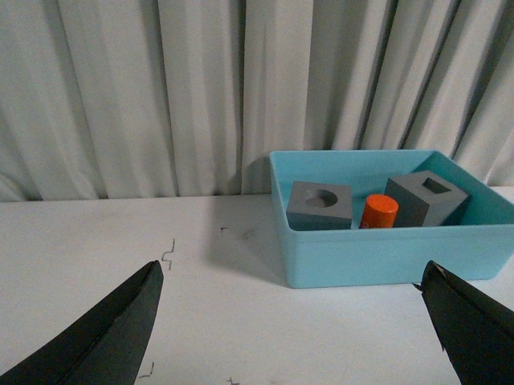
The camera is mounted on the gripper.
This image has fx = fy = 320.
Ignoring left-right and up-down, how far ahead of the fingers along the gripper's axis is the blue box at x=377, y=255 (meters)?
Around 0.235 meters
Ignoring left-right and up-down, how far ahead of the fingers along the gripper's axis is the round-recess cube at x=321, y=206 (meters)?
Around 0.325 meters
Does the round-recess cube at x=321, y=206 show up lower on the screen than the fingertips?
No
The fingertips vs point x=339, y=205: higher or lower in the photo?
Lower
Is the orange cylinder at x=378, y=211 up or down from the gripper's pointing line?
Down
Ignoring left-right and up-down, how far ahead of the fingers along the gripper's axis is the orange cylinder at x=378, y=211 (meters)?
Around 0.301 meters
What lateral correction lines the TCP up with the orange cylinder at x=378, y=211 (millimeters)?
Right: 163 millimeters
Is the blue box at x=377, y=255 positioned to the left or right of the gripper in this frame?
Right
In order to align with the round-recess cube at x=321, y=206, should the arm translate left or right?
Right
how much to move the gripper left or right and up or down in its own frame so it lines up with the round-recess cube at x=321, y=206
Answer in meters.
Right: 0.087 meters, down: 0.179 meters
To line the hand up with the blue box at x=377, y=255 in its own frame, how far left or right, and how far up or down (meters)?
Right: 0.143 meters, down: 0.196 meters
